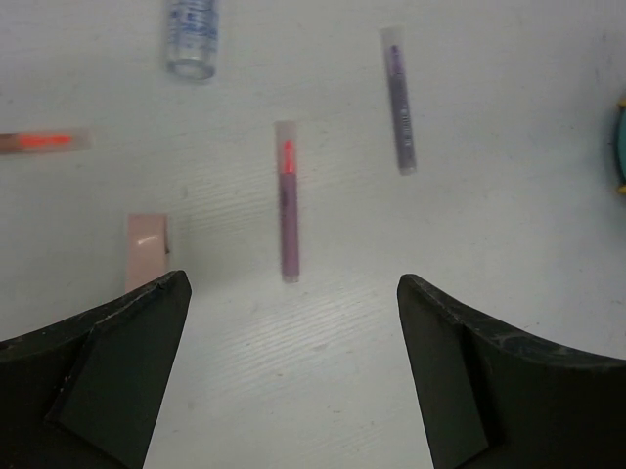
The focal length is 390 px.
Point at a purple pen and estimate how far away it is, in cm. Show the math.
Location: (286, 129)
Endpoints: (285, 122), (291, 282)
Size in pixels = sqrt((291 - 285)**2 + (282 - 122)**2) = 160 px
Actual size ~ 12.2 cm
Depth = focal length * actual size / size in pixels = 390 * 12.2 / 160 = 29.7 cm
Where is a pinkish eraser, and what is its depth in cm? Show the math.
Location: (147, 266)
Endpoints: (128, 253), (166, 253)
Size in pixels = 166 - 128 = 38 px
Actual size ~ 2.2 cm
Depth = focal length * actual size / size in pixels = 390 * 2.2 / 38 = 22.6 cm
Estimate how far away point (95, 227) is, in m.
0.25
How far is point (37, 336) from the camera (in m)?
0.08
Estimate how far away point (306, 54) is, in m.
0.30
